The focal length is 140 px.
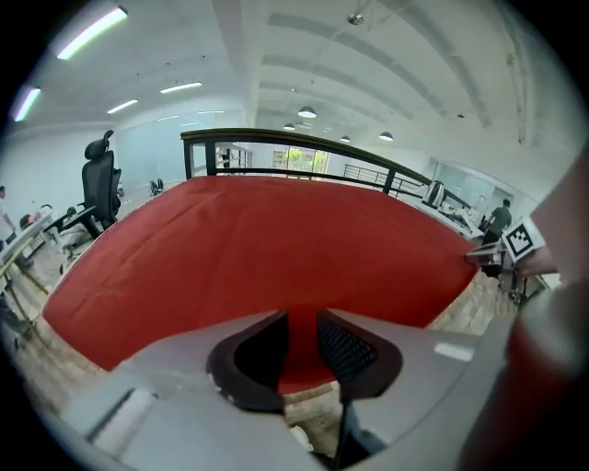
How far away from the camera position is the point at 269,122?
5219mm

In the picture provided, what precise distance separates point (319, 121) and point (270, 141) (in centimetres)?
680.4

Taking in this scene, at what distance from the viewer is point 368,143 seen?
18.164 feet

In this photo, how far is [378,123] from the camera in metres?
4.54

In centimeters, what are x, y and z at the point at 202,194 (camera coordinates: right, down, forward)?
(-30.9, -14.9, 37.7)

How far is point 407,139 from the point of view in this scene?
3875mm

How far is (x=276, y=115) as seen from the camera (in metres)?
4.93

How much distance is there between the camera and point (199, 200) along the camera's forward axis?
33.6cm

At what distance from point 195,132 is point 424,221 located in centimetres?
125.4

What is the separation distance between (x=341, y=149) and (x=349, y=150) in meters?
0.06

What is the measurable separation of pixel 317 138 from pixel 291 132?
0.17m

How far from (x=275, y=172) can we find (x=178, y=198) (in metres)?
0.64

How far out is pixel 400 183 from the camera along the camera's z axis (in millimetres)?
4659

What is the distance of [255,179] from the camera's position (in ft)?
2.01

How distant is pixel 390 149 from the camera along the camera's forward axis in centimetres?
472.6

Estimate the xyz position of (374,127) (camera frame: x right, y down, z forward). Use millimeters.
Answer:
(3377, -5217, 4854)

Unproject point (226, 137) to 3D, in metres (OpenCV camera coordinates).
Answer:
(-0.412, -0.590, 0.628)
